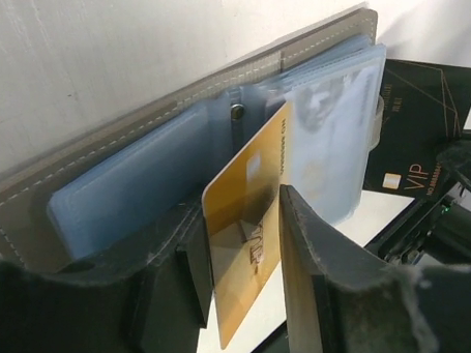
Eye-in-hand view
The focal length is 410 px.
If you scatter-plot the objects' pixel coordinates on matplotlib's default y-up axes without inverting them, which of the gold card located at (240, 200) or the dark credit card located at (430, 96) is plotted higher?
the gold card
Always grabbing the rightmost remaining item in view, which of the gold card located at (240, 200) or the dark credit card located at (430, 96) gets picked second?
the gold card
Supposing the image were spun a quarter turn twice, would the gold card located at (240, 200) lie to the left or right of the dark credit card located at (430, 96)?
right
